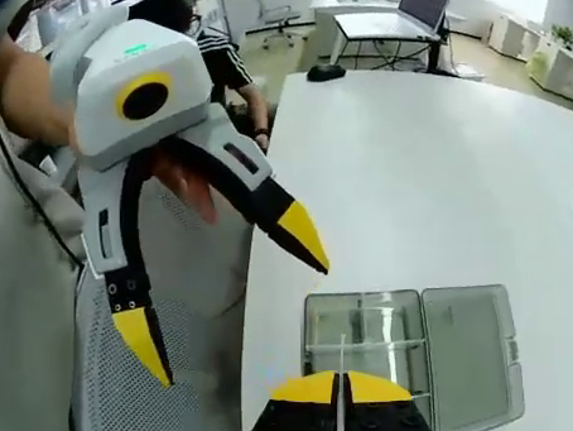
Depth of the white table at pixel x=449, y=173 from the viewer? (in inches) A rough figure will do. Reply in plain English. Answer: 15 inches.
I want to know how far the spot at pixel x=429, y=68 is from the camera. (in inches) A rough figure will do. Reply in plain English. Answer: 30 inches.
What's the depth to the spot at pixel x=470, y=378? (in inches) A rough figure will do. Reply in plain English. Answer: Estimated at 7 inches.
Which is more close to camera, the spot at pixel x=287, y=91 or the spot at pixel x=240, y=300? Reply in plain English. Answer: The spot at pixel x=240, y=300 is the nearer one.
